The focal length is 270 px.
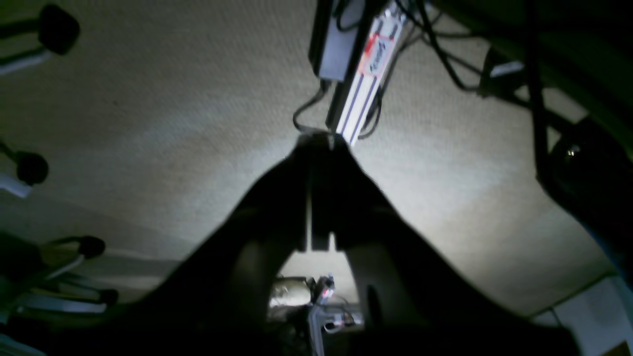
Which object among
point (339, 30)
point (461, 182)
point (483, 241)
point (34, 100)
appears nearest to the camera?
point (339, 30)

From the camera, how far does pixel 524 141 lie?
84.2cm

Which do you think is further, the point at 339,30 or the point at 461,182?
the point at 461,182

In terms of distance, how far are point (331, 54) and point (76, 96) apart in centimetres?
59.5

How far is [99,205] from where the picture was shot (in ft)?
2.850

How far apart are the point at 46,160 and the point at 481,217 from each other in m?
1.500

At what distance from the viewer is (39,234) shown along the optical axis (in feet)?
3.068

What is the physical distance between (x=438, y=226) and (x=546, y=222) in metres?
0.517

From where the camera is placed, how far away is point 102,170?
77.1cm

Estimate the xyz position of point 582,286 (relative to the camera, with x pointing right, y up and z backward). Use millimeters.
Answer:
(1844, -748, -1864)

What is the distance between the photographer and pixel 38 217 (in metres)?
0.878

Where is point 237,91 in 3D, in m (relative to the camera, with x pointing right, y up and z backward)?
(-0.202, 0.213, -0.641)

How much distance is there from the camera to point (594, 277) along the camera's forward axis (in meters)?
1.759

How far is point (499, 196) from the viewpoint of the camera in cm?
103.2

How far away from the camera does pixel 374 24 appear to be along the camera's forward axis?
0.495 metres

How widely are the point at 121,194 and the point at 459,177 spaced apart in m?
1.114

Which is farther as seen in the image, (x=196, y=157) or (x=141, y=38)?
(x=196, y=157)

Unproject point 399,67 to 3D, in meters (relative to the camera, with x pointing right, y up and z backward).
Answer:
(0.186, 0.269, -0.640)

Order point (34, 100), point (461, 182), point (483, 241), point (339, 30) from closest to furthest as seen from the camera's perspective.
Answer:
point (339, 30)
point (34, 100)
point (461, 182)
point (483, 241)

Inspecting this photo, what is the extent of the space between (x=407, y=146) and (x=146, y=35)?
701mm

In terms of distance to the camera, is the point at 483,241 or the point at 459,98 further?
the point at 483,241

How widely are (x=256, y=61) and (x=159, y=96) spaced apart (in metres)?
0.250

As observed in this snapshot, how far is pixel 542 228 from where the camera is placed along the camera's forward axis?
1228 mm
